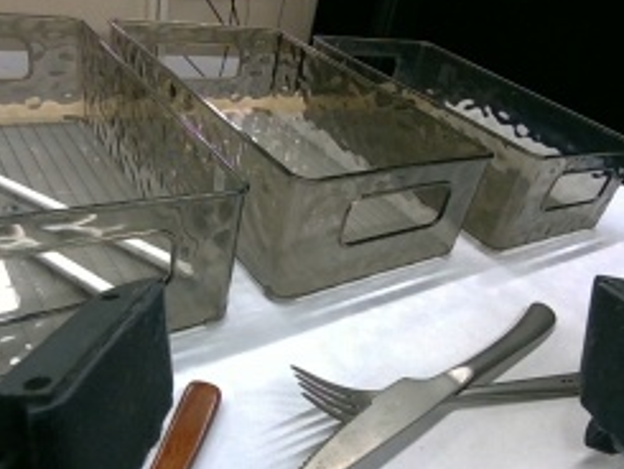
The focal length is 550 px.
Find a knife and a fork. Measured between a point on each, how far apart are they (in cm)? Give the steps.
Knife: pixel (413, 396), depth ≈ 25.3 cm
Fork: pixel (342, 401), depth ≈ 25.1 cm
Difference in the image plane ≈ 3.3 cm
Depth difference = 25.3 - 25.1 = 0.2 cm
Total distance = √(difference in the image plane² + depth difference²) = √(3.3² + 0.2²) = 3.3 cm
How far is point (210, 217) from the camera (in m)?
0.236
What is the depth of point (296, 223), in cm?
27.3
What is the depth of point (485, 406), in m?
0.273
